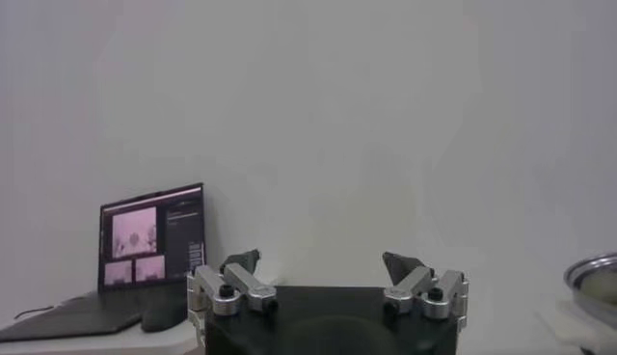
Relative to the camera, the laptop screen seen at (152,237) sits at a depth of 83.9 cm.
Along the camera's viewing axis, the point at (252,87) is 82.0 cm out.
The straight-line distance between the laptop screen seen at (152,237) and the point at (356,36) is 72.7 cm.
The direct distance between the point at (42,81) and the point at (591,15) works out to 151.3 cm.
